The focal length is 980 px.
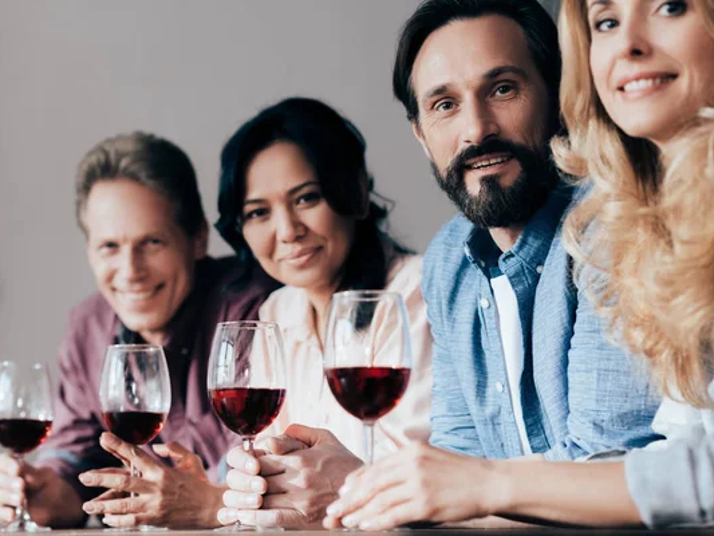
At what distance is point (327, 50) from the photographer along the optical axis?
276cm

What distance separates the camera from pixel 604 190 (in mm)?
1588

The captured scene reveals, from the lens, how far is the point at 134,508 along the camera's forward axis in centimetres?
178

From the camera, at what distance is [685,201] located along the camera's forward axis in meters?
1.29

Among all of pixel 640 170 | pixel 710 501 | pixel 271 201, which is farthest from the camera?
pixel 271 201

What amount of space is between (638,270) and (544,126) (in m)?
0.95

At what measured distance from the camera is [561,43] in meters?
1.64

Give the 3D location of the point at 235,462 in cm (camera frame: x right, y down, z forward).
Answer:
(-18, 29, 144)

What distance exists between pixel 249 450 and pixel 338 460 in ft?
0.46

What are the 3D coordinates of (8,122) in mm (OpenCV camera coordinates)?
(-1081, -451, 3033)

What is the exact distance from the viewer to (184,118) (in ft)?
9.47

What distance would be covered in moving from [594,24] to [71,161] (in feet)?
6.25

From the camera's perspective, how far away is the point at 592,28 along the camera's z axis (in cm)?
154

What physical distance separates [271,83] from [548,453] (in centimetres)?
146

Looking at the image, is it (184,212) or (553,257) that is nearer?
(553,257)

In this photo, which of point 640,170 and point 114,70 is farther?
point 114,70

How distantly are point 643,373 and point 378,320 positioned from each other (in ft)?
1.94

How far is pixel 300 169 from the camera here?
107 inches

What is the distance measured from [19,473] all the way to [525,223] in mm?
1348

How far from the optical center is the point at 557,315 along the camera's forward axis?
188 cm

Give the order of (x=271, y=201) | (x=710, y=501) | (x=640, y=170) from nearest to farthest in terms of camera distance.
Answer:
(x=710, y=501) → (x=640, y=170) → (x=271, y=201)

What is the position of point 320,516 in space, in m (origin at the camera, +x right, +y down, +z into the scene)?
(-0.05, 0.37, 1.45)

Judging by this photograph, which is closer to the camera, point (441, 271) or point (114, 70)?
point (441, 271)
